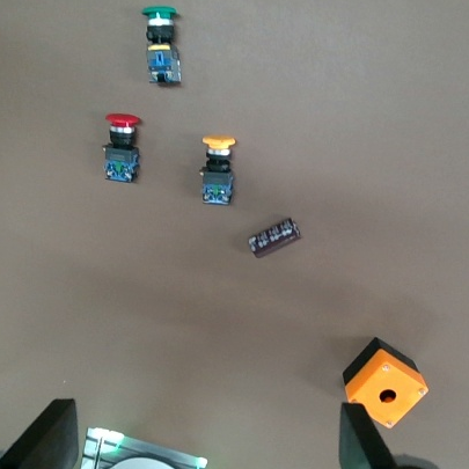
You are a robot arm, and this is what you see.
How big is the gap between the gripper tips and the button at (160,41)?
[a] 21.4 centimetres
[b] 30.9 centimetres
[c] 44.6 centimetres

[c]

